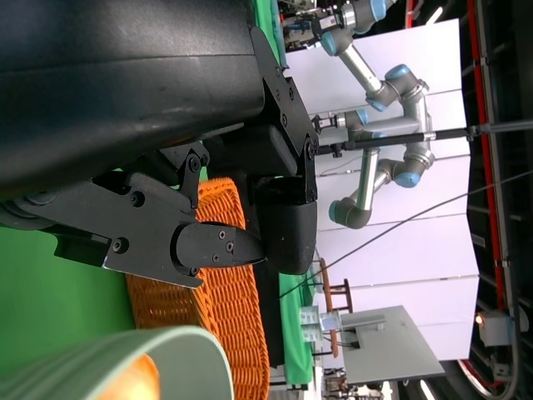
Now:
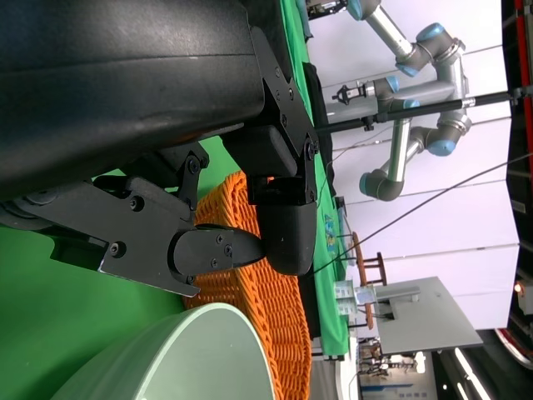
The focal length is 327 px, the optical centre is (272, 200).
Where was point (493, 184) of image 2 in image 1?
[454, 217]
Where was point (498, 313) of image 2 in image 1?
[460, 344]
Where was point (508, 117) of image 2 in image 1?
[467, 155]
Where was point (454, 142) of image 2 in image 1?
[419, 175]
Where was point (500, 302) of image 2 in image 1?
[461, 333]
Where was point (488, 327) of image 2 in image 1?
[451, 357]
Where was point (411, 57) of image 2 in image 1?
[380, 93]
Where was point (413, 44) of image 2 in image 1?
[382, 82]
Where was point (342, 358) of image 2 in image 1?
[306, 388]
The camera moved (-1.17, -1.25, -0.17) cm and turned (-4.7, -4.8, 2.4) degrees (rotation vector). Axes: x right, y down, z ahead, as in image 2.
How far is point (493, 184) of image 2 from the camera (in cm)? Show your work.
Match in image 1: (454, 217)
Lens distortion: small
With the camera's turn undone = (454, 217) rotated by (4.7, 4.8, -2.4) degrees = (492, 182)
Parallax in y = 182 − 184 = -2 px, too small to triangulate
Estimated depth ≈ 184.7 cm
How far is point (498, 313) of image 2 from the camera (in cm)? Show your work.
Match in image 1: (460, 344)
Lens distortion: small
With the camera's turn undone = (460, 344) rotated by (4.7, 4.8, -2.4) degrees = (497, 311)
Parallax in y = 311 − 313 = -2 px, too small to triangulate
Estimated depth ≈ 208.1 cm
